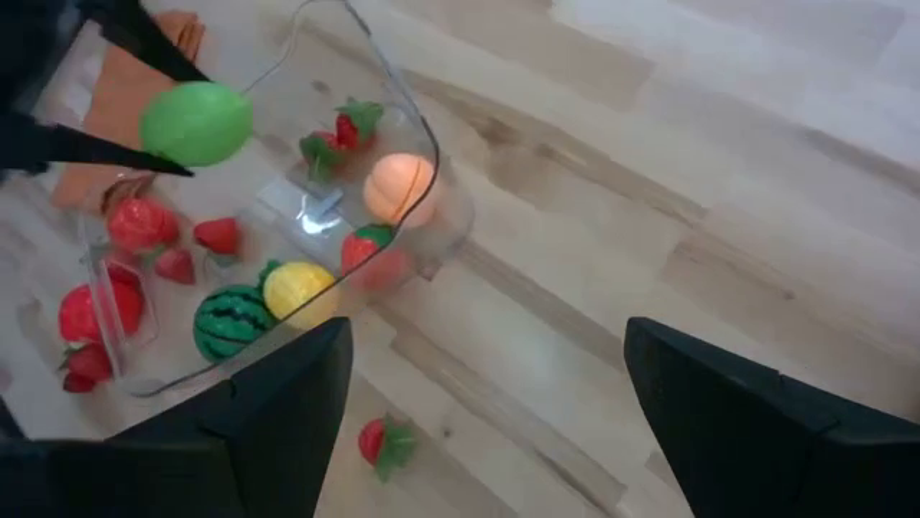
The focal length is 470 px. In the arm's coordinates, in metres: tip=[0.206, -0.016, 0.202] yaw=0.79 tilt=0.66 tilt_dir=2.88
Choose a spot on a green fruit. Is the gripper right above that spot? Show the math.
Green fruit: at (196, 121)
Where the gripper would land: (593, 348)
Error right in the image ≈ -0.186 m
Error up in the image ≈ 0.120 m
Image right, in the arm's axes = (cos(yaw), sin(yaw)) = (cos(0.79), sin(0.79)) = (0.704, 0.710)
Image up, in the arm's axes = (-sin(yaw), cos(yaw)) = (-0.710, 0.704)
Move = error right * image right + error up * image up = -0.186 * (0.704, 0.710) + 0.120 * (-0.710, 0.704) = (-0.216, -0.048) m
New position = tip + move = (0.206, -0.016) + (-0.216, -0.048) = (-0.010, -0.064) m
Distance to move = sqrt((-0.216)^2 + (-0.048)^2) = 0.221 m
Lined up (within 0.02 m)? 0.221 >= 0.02, so no
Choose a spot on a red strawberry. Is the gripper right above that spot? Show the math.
Red strawberry: at (174, 266)
Where the gripper would land: (593, 348)
Error right in the image ≈ -0.348 m
Error up in the image ≈ 0.071 m
Image right, in the arm's axes = (cos(yaw), sin(yaw)) = (cos(0.79), sin(0.79)) = (0.704, 0.710)
Image up, in the arm's axes = (-sin(yaw), cos(yaw)) = (-0.710, 0.704)
Move = error right * image right + error up * image up = -0.348 * (0.704, 0.710) + 0.071 * (-0.710, 0.704) = (-0.295, -0.197) m
New position = tip + move = (0.206, -0.016) + (-0.295, -0.197) = (-0.089, -0.213) m
Distance to move = sqrt((-0.295)^2 + (-0.197)^2) = 0.355 m
Lined up (within 0.02 m)? 0.355 >= 0.02, so no
